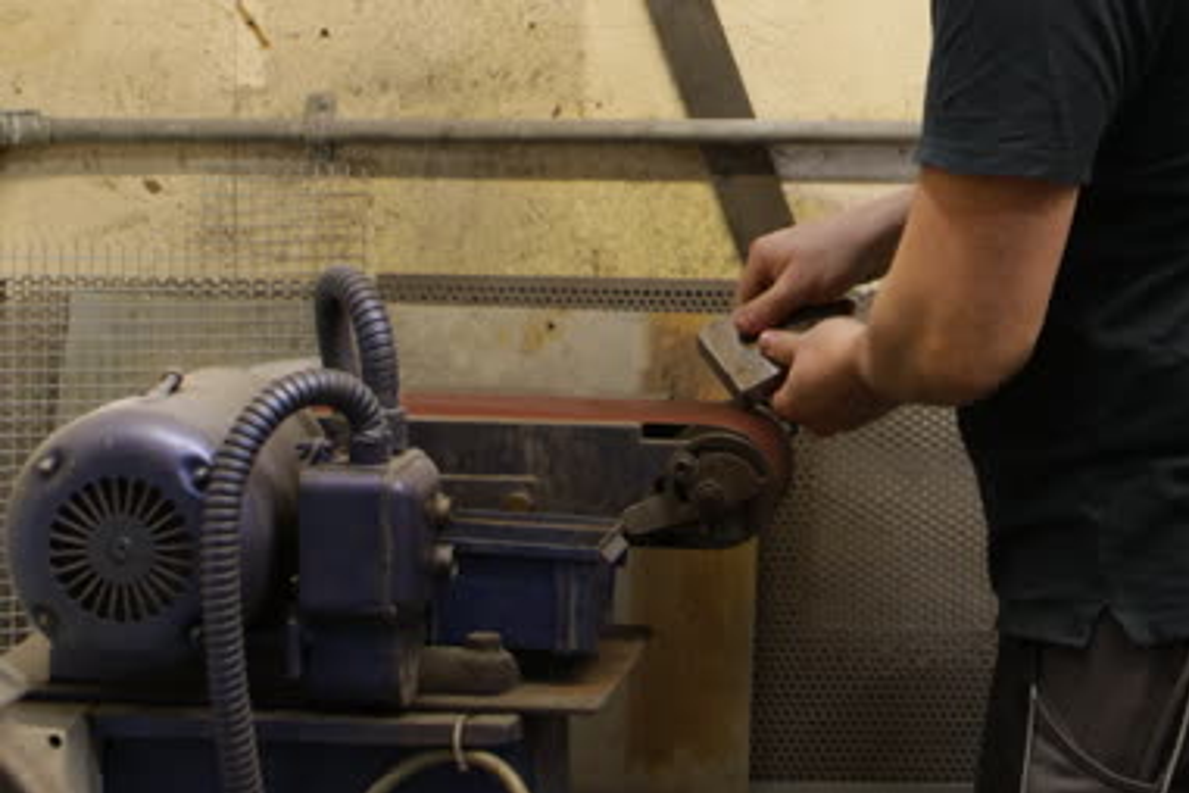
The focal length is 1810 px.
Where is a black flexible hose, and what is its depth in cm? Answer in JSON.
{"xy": [360, 338], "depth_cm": 119.9}
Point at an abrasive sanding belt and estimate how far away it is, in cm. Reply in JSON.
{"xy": [613, 416], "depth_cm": 138.9}
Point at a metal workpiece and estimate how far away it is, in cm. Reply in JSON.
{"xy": [750, 357], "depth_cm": 130.0}
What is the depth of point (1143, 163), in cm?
106.1
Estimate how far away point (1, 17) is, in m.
1.672
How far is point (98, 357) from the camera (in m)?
1.614
